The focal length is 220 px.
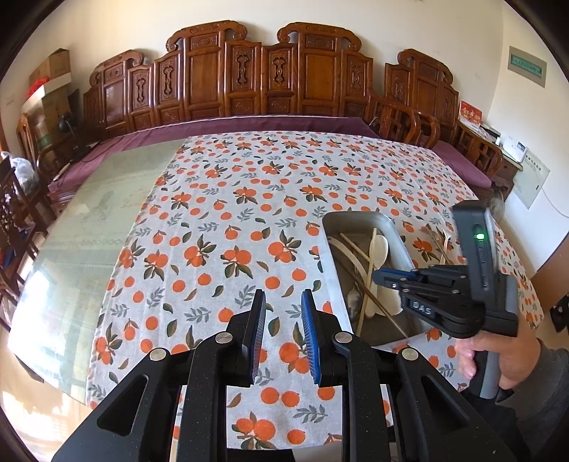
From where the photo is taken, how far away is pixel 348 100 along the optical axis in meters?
1.125

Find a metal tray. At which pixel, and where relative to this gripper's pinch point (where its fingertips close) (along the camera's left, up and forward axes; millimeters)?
[359, 218], offset (-125, 74, 214)

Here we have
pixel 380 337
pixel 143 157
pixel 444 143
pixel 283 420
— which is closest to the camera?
pixel 283 420

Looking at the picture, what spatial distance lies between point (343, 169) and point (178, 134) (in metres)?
0.921

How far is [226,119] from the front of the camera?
1094 millimetres

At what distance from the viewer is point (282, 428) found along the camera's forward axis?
0.179 metres

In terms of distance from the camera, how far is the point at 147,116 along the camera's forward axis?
3.514 ft

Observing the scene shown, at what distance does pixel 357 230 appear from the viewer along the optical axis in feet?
1.197

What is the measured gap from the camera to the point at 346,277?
12.45 inches

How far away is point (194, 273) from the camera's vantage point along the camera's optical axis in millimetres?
310

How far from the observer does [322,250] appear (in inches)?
12.36

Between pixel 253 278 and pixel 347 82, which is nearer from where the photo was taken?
pixel 253 278

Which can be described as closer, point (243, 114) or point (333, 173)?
point (333, 173)

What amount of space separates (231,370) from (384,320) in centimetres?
26.7

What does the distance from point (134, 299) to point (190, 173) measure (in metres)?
0.344

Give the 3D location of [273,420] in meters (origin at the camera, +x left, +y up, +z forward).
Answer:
(0.012, -0.200, 0.185)

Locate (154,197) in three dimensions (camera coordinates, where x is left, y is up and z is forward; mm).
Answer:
(295, 102, 430)

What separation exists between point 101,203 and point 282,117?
40.69 inches
